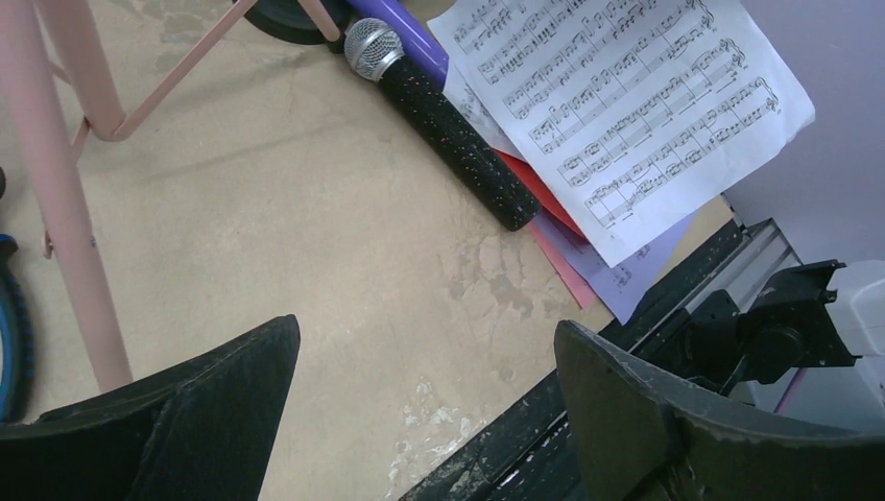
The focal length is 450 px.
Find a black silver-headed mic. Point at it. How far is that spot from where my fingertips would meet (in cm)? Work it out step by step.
Where the fingertips would meet: pixel (425, 327), depth ≈ 14.8 cm
Black silver-headed mic: pixel (379, 62), depth ≈ 39.0 cm
Forward = object depth - fingertip depth = 39.0 - 14.8 = 24.2 cm
Right of the fingertips ≈ -5.3 cm
Down from the fingertips ≈ -19.0 cm
Total distance = √(forward² + right² + down²) = √(24.2² + (-5.3)² + (-19.0)²) = 31.2 cm
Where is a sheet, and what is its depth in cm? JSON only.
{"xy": [643, 96], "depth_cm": 38.7}
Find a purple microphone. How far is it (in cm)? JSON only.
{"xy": [425, 52], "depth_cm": 42.3}
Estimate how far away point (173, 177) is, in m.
0.319
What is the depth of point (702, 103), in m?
0.368
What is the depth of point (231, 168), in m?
0.339
